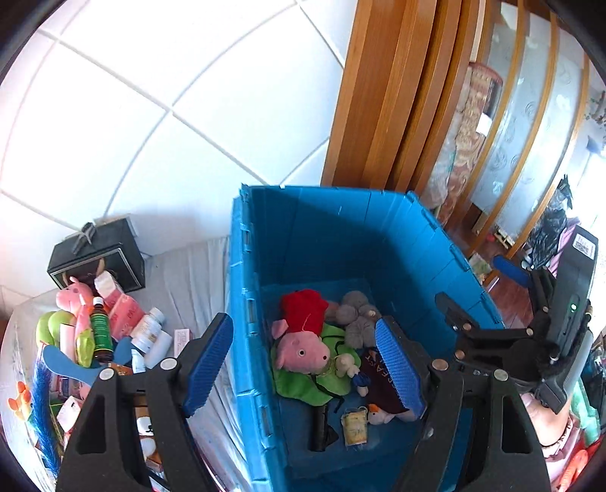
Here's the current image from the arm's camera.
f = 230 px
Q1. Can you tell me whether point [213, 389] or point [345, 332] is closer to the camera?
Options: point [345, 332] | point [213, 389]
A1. point [213, 389]

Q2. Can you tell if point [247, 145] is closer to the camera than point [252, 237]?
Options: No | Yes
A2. No

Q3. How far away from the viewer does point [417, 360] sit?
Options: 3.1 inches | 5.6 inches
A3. 3.1 inches

